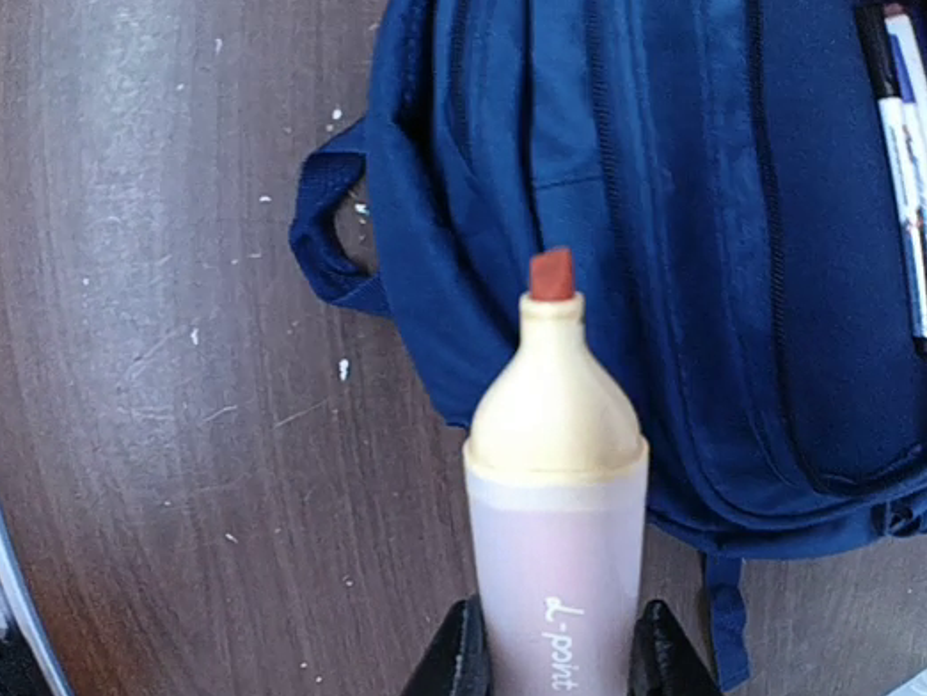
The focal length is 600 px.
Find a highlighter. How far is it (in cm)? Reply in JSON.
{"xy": [556, 458], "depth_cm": 6.9}
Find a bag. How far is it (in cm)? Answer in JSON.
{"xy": [620, 77], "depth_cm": 14.8}
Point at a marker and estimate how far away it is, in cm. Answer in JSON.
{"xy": [869, 16], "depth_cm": 19.4}
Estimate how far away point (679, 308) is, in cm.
15.6
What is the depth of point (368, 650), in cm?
25.2
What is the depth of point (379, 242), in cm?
18.4
